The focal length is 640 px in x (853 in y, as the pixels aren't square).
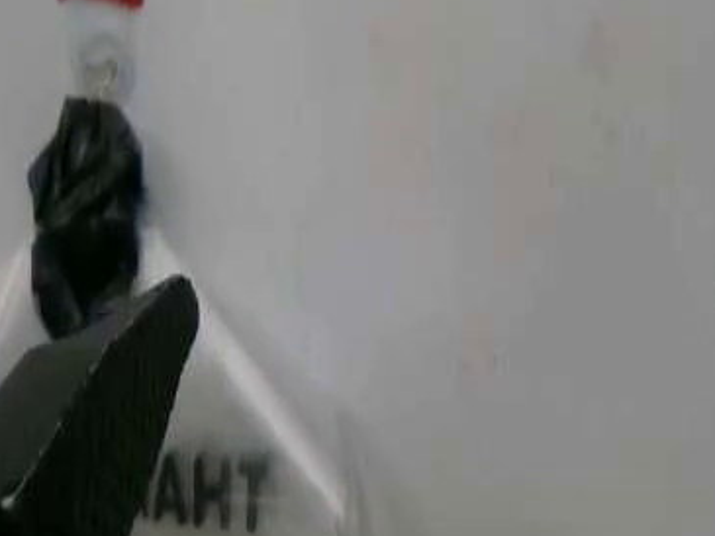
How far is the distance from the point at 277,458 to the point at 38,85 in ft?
0.798

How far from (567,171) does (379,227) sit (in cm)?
12.1

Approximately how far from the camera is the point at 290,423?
369mm

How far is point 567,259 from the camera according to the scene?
0.393 metres

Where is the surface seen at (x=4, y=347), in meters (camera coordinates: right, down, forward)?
(-0.207, 0.035, 0.385)

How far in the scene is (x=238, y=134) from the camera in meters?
0.412

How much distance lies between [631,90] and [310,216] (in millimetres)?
210

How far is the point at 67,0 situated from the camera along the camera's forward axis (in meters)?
0.424

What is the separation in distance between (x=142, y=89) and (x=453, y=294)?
0.222 metres

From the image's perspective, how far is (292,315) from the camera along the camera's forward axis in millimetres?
407

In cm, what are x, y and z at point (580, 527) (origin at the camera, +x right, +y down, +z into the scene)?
(14.1, 12.2, 39.0)

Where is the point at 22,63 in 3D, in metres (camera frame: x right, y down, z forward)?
(-0.216, -0.099, 0.426)

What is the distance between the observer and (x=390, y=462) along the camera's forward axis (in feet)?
1.311

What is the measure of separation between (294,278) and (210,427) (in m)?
0.086

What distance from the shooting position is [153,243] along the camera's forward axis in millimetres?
395

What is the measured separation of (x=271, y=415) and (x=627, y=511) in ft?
0.741

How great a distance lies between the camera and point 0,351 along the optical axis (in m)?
0.384

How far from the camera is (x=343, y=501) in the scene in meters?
0.353
